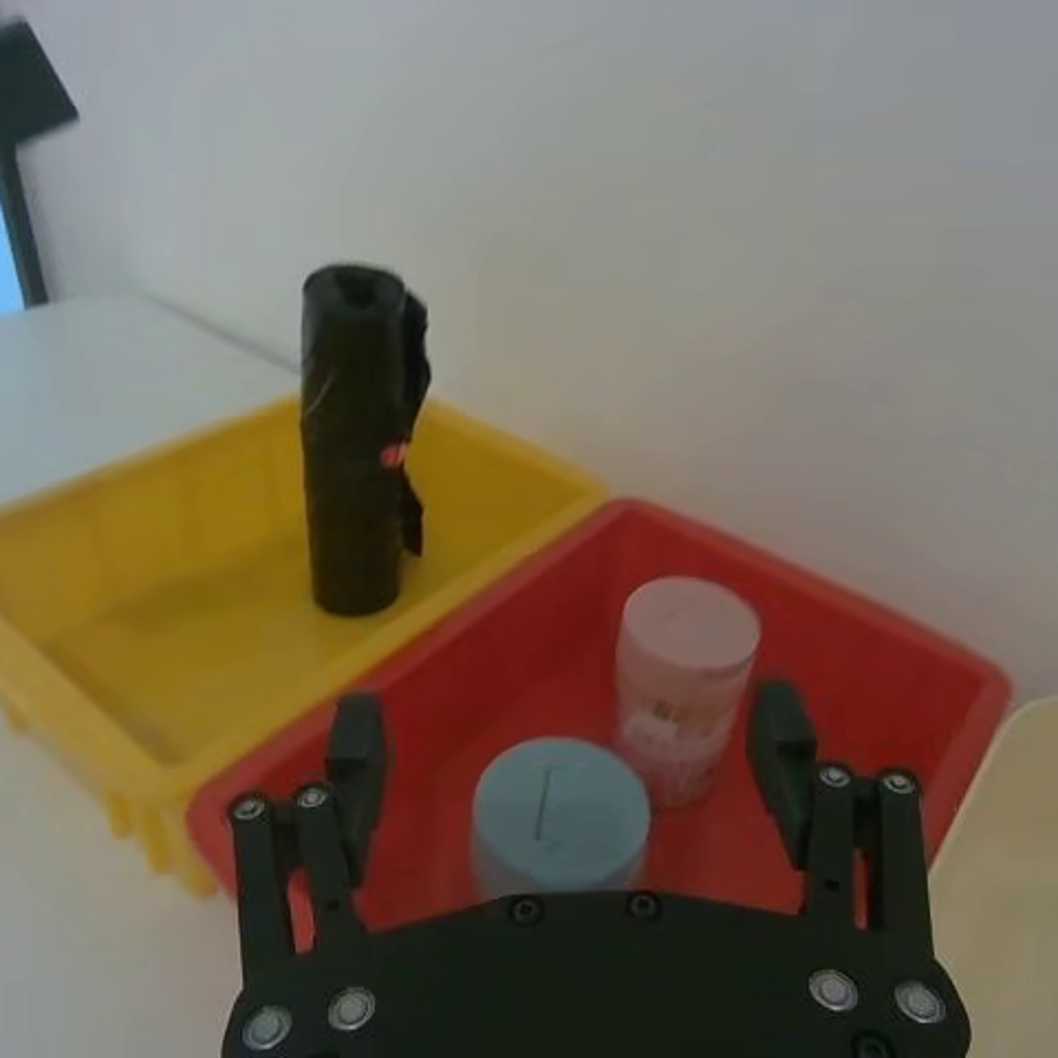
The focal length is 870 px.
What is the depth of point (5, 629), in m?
0.299
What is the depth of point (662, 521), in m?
0.387
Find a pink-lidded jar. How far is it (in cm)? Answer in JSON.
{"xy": [688, 644], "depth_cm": 30.2}
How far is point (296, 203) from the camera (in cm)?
55.6
